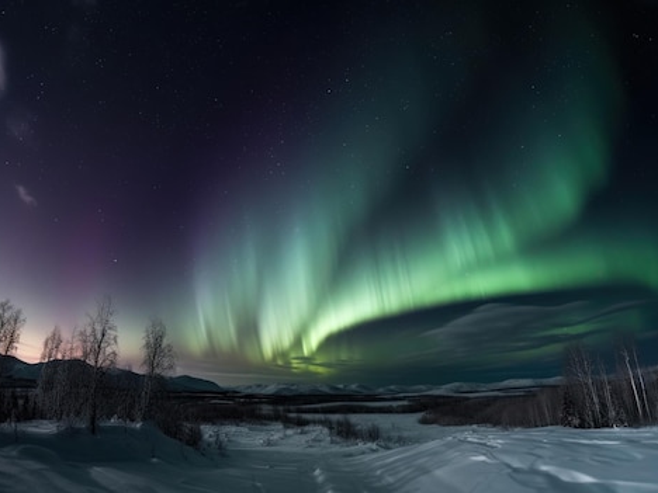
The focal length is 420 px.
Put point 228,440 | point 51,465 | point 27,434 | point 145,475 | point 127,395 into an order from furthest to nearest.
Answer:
point 127,395 > point 228,440 > point 27,434 > point 145,475 > point 51,465

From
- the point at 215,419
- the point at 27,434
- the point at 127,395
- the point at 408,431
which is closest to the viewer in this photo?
the point at 27,434

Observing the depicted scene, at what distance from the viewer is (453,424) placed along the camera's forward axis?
77.0 m

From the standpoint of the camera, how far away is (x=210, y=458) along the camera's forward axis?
2225cm

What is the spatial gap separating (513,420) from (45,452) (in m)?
78.6

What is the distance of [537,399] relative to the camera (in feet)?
248

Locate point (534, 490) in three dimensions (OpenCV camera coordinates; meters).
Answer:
(4.29, 5.07, 8.31)

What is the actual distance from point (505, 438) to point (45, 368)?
6129cm

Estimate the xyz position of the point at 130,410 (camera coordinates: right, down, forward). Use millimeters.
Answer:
(-19806, 16571, 44170)

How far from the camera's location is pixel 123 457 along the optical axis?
54.5ft

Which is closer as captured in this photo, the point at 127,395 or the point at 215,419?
the point at 127,395

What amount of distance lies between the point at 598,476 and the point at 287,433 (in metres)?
44.7

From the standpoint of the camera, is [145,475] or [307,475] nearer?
[145,475]

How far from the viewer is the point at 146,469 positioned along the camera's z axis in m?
12.3

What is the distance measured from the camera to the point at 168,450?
19.5 metres

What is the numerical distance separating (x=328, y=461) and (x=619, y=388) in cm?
5937

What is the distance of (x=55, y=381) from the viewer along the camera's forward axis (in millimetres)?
55564

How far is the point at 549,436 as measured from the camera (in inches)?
791

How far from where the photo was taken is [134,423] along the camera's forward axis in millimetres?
22278

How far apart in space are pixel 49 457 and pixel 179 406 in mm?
39383

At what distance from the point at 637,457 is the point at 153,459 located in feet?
53.1

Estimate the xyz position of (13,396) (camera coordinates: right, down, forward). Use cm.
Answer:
(-2831, 1360, 4062)

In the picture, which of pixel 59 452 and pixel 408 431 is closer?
pixel 59 452
